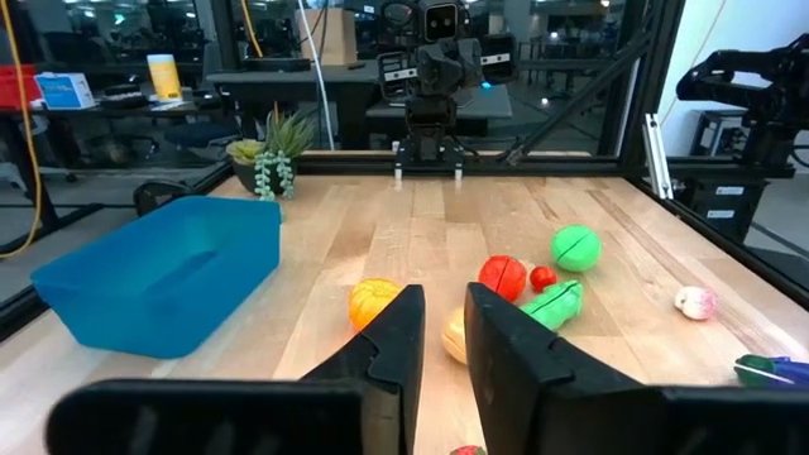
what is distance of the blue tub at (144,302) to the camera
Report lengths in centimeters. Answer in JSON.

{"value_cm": 28.8}

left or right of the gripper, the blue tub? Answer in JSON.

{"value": "left"}

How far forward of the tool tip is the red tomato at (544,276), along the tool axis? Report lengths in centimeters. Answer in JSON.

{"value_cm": 26.2}

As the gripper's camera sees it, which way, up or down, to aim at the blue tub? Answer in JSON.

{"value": "down"}

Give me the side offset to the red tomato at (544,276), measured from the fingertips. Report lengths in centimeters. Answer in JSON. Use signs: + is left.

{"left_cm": -12.0}

